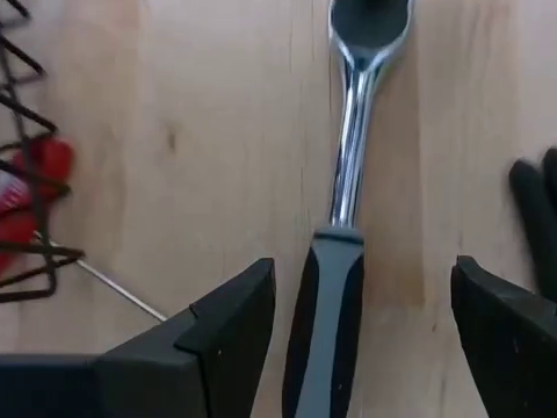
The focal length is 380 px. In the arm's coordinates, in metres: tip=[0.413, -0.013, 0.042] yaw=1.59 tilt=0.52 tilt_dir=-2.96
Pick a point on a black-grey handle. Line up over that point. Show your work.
Black-grey handle: pixel (323, 319)
Spot straight below the gripper: (366, 277)
Gap right in the picture ≈ -0.015 m
Gap up in the picture ≈ -0.015 m
Picture right, in the arm's axes = (cos(yaw), sin(yaw)) = (cos(1.59), sin(1.59)) = (-0.019, 1.000)
Picture up, in the arm's axes = (-sin(yaw), cos(yaw)) = (-1.000, -0.019)
Move = gap right · picture right + gap up · picture up = -0.015 · (-0.019, 1.000) + (-0.015) · (-1.000, -0.019) = (0.015, -0.015) m
Target = tip + move = (0.413, -0.013) + (0.015, -0.015) = (0.428, -0.028) m
Distance to move = √(0.015² + (-0.015)²) = 0.021 m
Lined up already (within 0.02 m)? 0.021 ≥ 0.02, so no
